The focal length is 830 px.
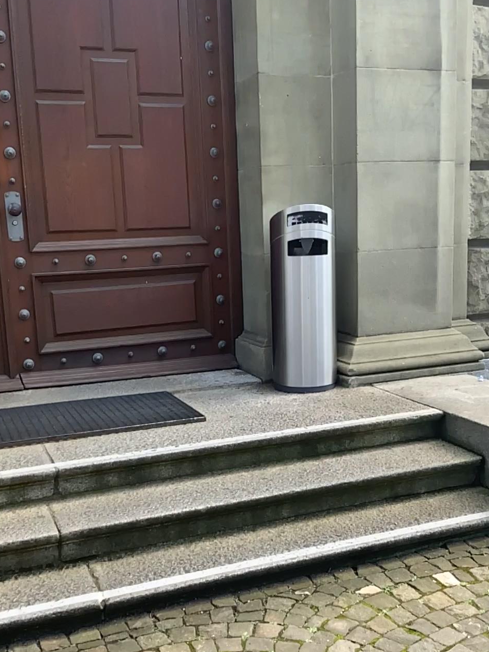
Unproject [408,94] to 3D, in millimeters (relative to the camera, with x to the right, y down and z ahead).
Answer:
(960, -1350, 4881)

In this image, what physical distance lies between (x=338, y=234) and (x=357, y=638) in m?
2.74

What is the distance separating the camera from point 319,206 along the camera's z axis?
488 centimetres

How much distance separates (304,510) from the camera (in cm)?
356

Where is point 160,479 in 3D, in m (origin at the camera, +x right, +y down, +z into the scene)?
(-0.37, 0.67, 3.63)

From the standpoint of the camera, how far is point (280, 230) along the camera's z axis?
4.74 m

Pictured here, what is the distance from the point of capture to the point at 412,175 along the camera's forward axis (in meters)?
4.96

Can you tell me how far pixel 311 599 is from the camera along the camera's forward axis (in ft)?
9.85

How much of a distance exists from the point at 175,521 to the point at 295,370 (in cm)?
145

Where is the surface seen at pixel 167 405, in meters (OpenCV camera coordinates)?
(-0.39, 0.41, 4.28)

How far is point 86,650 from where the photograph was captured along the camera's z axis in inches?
108

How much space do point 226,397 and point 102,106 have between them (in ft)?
6.23

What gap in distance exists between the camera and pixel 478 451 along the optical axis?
13.2 feet

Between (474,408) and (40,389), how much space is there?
7.59ft

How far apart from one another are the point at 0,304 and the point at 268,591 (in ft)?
8.39

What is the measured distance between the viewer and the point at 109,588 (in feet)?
9.74

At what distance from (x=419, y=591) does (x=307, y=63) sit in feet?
10.3

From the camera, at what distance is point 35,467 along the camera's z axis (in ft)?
11.6
